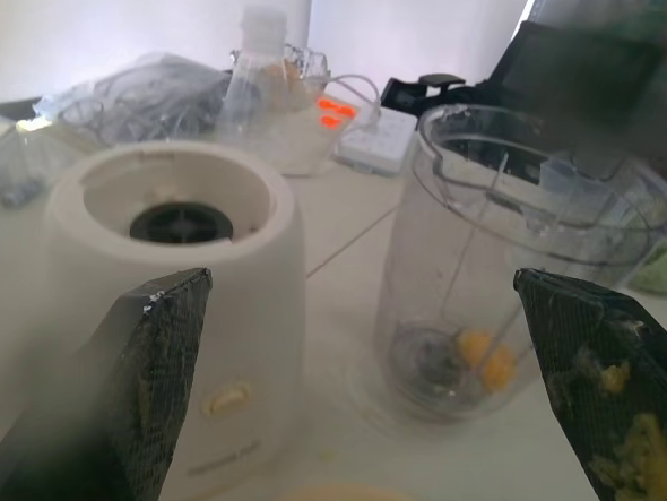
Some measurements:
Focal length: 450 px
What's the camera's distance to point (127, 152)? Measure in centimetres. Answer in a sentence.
From where the picture was taken, point (127, 152) is about 21.9 cm away.
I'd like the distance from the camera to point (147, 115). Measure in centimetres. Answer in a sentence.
Along the camera's viewing axis, point (147, 115) is 51.1 cm out.
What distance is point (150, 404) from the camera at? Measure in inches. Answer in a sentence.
The range from the camera to point (150, 404) is 2.6 in.
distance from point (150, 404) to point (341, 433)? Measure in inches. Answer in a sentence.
The real-world distance between point (150, 404) and point (341, 433) is approximately 8.8 in.
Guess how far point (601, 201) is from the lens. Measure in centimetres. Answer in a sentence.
The distance from the camera to point (601, 201) is 24.6 cm.
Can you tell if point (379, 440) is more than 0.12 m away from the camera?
Yes
